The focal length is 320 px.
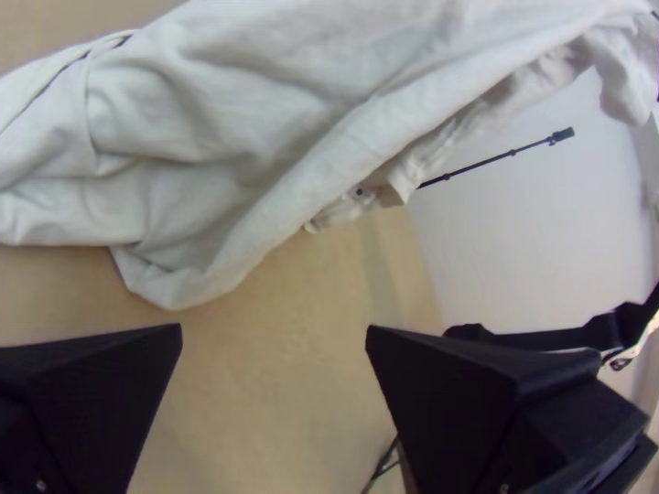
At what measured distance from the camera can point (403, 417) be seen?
0.079 meters

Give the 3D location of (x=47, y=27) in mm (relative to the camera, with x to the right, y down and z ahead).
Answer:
(-234, -203, 139)

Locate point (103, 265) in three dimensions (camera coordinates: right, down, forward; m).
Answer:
(-0.146, 0.012, 0.168)

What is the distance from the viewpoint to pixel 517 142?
107.7 cm

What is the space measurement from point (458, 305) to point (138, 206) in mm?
1260

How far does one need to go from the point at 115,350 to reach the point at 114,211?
122 mm

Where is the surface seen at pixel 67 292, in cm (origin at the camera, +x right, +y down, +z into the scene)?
(-15.9, 2.8, 14.3)

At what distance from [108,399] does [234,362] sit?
194mm

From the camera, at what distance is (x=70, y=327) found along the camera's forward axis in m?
0.139

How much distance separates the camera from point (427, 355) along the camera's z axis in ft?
0.239

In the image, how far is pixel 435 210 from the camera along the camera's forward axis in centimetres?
127.2

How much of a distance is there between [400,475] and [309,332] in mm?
338

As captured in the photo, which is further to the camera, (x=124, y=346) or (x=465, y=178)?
(x=465, y=178)

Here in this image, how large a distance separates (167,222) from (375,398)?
0.364 m

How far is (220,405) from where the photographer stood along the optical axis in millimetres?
213

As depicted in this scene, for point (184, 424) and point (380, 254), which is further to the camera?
point (380, 254)

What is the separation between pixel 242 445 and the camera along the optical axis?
217 mm

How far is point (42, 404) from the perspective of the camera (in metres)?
0.031

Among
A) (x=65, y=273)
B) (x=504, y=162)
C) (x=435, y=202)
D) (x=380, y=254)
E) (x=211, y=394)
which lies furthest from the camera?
(x=435, y=202)

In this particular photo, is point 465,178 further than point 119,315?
Yes

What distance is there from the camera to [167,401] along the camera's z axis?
17.9 cm

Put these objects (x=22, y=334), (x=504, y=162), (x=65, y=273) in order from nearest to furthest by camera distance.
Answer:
(x=22, y=334) < (x=65, y=273) < (x=504, y=162)

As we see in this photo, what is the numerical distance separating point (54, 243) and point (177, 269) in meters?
0.080
